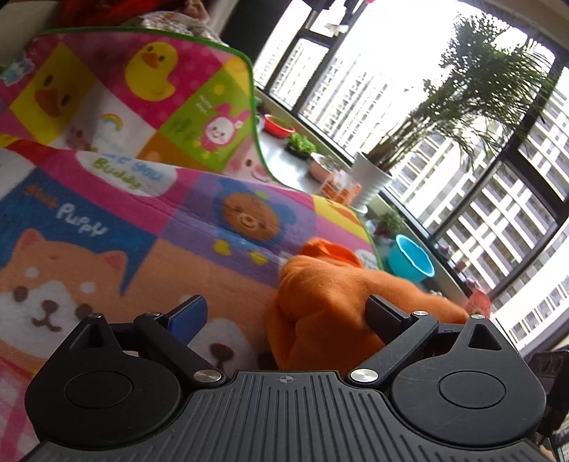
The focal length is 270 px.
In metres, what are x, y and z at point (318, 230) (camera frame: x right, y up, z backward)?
(0.053, 0.007, -0.428)

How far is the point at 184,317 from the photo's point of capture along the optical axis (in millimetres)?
110

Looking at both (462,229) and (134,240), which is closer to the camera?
(134,240)

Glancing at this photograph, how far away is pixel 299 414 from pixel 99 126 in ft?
1.91

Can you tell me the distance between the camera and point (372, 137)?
2.25 meters

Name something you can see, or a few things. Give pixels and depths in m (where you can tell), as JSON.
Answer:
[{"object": "white plant pot", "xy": [370, 177], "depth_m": 1.759}, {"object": "blue bowl", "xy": [408, 259], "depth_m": 1.529}, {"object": "red bowl", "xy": [277, 126], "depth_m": 2.408}, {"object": "orange fleece garment", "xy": [320, 305]}, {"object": "colourful cartoon play mat", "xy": [106, 220], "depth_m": 0.234}]

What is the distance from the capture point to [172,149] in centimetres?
53.8

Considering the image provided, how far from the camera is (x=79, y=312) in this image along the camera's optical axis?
15.9cm

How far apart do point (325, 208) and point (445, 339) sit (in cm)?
43.2

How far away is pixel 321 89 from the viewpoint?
2515 mm

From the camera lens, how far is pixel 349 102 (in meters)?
2.33

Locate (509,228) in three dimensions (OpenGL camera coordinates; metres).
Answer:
(1.656, 0.052, -1.459)

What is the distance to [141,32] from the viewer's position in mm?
356

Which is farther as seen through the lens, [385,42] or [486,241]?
[385,42]

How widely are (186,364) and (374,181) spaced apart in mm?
1866

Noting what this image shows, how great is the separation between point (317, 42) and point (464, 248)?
2.58 metres

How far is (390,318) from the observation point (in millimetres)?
106
